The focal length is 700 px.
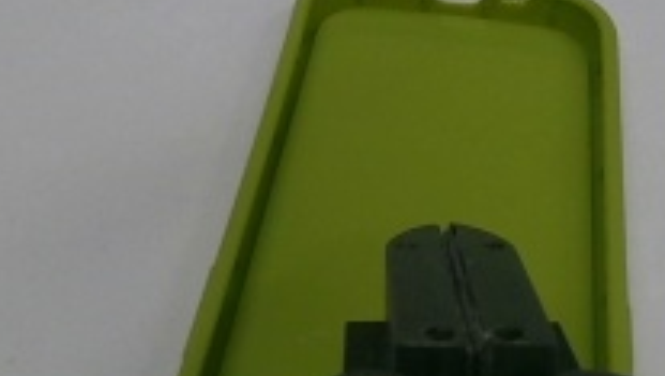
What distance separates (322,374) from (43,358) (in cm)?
5.4

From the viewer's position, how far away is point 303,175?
0.16 m

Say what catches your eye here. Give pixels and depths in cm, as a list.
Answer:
- case (448,114): 16.5 cm

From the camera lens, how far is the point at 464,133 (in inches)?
6.35

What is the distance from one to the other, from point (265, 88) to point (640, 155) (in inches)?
3.54

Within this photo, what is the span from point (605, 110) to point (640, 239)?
31 mm

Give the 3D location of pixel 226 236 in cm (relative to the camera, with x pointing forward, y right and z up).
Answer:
(13.9, -2.1, -1.0)

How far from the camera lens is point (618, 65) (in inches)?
6.47

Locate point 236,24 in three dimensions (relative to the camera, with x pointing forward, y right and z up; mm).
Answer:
(188, -25, 42)

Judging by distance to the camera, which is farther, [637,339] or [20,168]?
[20,168]

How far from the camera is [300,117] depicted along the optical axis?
16.6cm

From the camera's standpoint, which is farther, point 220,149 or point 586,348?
point 220,149

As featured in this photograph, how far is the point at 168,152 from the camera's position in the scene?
16.3 cm

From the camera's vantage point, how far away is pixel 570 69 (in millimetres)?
171

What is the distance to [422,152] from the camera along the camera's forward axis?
0.16 metres

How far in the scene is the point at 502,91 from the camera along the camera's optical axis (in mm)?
168

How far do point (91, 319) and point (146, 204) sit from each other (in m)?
0.03

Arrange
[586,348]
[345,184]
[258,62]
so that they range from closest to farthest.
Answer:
[586,348] < [345,184] < [258,62]
